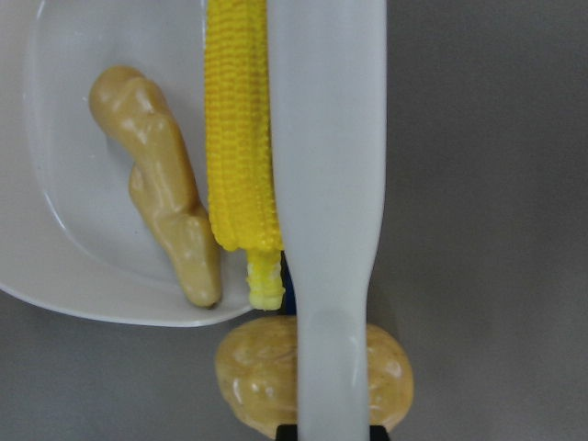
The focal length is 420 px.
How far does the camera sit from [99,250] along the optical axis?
26.6 cm

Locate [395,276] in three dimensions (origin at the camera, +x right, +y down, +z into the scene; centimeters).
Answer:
(5.2, 3.0, 22.1)

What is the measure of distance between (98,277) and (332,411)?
0.188 m

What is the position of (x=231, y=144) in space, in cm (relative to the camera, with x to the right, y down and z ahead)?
(-2.3, -2.7, 15.2)

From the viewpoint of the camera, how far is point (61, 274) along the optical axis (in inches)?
9.70

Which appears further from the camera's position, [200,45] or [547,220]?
[200,45]

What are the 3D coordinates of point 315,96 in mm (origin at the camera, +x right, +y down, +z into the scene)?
(6, -33, 114)

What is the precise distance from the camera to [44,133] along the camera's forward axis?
0.267 metres

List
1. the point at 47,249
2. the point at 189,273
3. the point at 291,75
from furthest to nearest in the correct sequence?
1. the point at 47,249
2. the point at 189,273
3. the point at 291,75

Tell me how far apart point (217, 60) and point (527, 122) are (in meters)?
0.143

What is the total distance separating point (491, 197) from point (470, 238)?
0.072 feet

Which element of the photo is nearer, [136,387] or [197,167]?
[197,167]

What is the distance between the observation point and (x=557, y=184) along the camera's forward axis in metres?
0.196

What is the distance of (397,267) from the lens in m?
0.220

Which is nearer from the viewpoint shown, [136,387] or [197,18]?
[197,18]

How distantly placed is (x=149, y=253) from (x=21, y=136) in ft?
0.370

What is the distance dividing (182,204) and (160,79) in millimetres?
75

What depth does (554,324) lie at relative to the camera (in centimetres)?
20.3

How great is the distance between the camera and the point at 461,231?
210 millimetres

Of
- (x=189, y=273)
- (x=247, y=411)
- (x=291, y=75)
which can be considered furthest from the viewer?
(x=189, y=273)

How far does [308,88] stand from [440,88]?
0.115 meters

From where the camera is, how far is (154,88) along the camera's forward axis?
226 millimetres

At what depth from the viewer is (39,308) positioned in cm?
28.8
